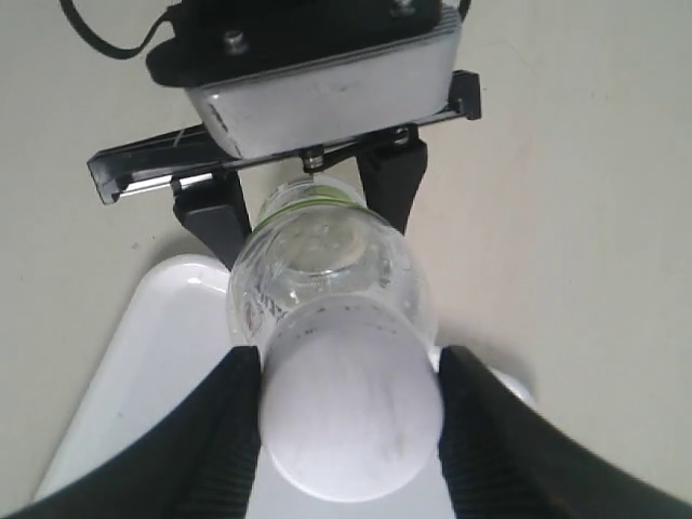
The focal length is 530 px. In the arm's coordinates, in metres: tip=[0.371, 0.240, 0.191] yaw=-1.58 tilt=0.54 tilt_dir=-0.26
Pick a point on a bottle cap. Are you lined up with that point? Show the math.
Bottle cap: at (353, 396)
Going straight down, the gripper lands at: (285, 348)
Error right in the picture ~ -0.004 m
Error up in the picture ~ 0.001 m
Picture right, in the arm's axes = (cos(yaw), sin(yaw)) = (cos(-1.58), sin(-1.58)) = (-0.009, -1.000)
Picture up, in the arm's axes = (-sin(yaw), cos(yaw)) = (1.000, -0.009)
Move = error right * picture right + error up * picture up = -0.004 * (-0.009, -1.000) + 0.001 * (1.000, -0.009) = (0.001, 0.004) m
Goal = tip + move = (0.371, 0.240) + (0.001, 0.004) = (0.372, 0.244) m
Distance to move = sqrt(0.001**2 + 0.004**2) = 0.004 m
Lined up (within 0.02 m)? 0.004 < 0.02, so yes
